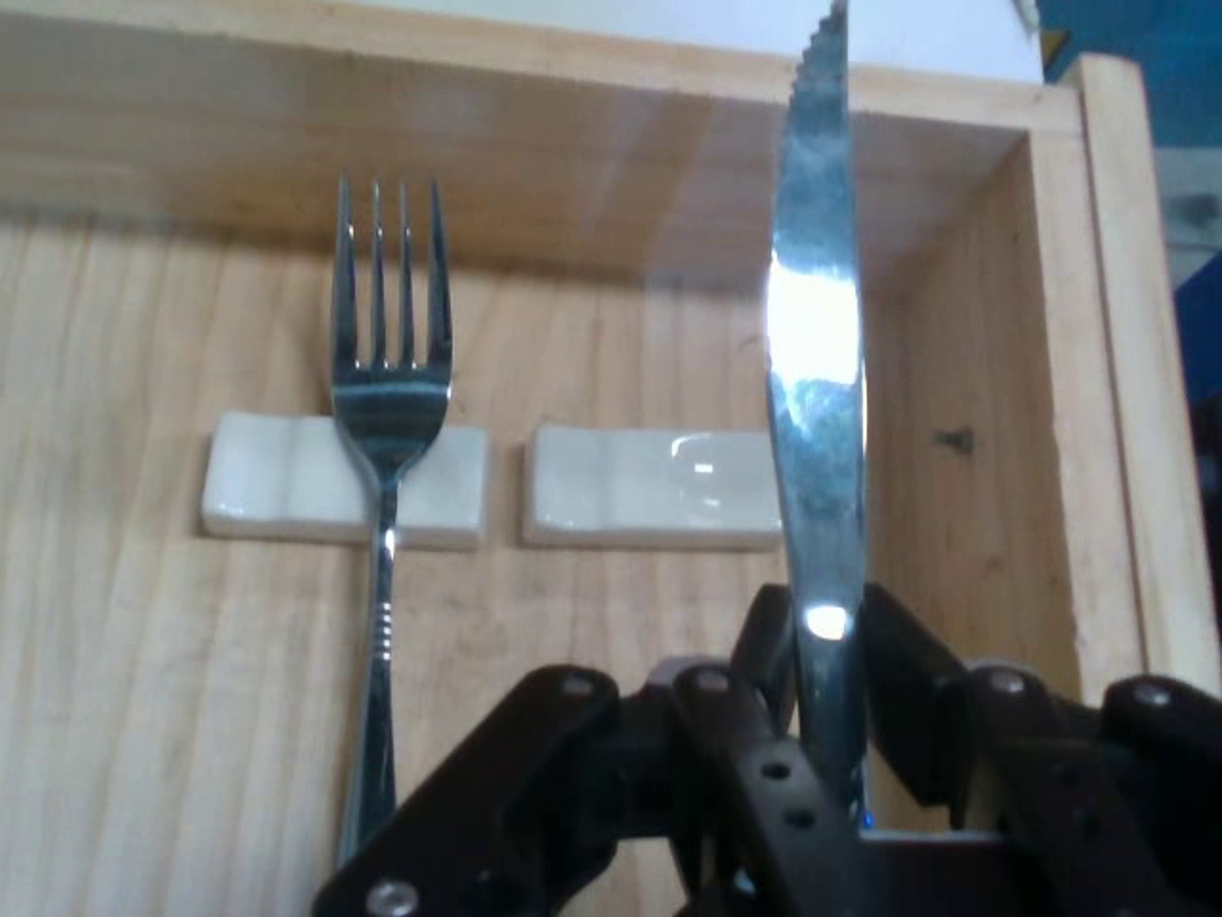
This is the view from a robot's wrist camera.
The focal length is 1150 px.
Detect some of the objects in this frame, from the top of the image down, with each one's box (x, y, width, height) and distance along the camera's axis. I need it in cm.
- wooden tray: [0, 0, 1218, 917]; 30.5 cm
- silver fork: [332, 178, 121, 684]; 31.5 cm

